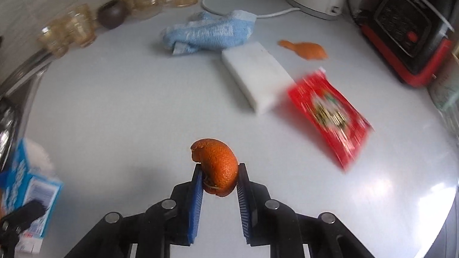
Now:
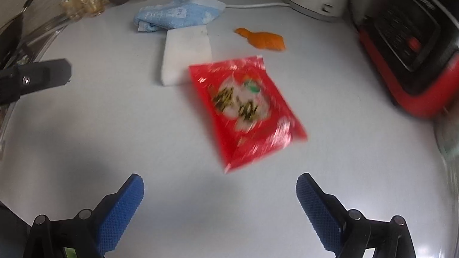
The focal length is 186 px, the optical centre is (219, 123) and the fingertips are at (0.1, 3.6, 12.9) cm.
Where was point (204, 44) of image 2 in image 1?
[275, 64]
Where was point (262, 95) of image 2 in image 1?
[339, 103]
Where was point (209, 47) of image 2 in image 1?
[281, 66]
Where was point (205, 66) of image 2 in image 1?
[294, 88]
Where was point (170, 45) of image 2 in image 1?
[241, 69]
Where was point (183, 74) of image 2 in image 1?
[276, 99]
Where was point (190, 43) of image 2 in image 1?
[260, 64]
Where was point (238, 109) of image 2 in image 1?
[334, 121]
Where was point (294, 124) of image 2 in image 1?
[365, 122]
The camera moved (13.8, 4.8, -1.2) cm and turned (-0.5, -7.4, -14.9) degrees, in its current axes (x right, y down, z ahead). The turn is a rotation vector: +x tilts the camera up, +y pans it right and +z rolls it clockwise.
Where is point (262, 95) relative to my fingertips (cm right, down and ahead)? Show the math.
Same point in image 1: (339, 103)
Lens distortion: too large to triangulate
Estimated depth ≈ 19.2 cm
Right of the camera ≈ 4.6 cm
Down from the camera ≈ -3.0 cm
Offset = (right, down, depth) - fingertips = (4.6, -3.0, 19.2) - (0.1, 3.6, 12.9) = (4.5, -6.6, 6.3) cm
Between the fingers? no
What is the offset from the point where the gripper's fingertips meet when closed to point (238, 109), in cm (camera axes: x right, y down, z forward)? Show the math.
Same point in image 1: (334, 121)
Lens distortion: too large to triangulate
Estimated depth ≈ 18.3 cm
Right of the camera = (x - centre x) * depth / focal length = (238 - 219) * 18.3 / 186 = 1.9 cm
Down from the camera = (y - centre y) * depth / focal length = (109 - 123) * 18.3 / 186 = -1.4 cm
Offset = (right, down, depth) - fingertips = (1.9, -1.4, 18.3) - (0.1, 3.6, 12.9) = (1.8, -5.0, 5.4) cm
Between the fingers? no
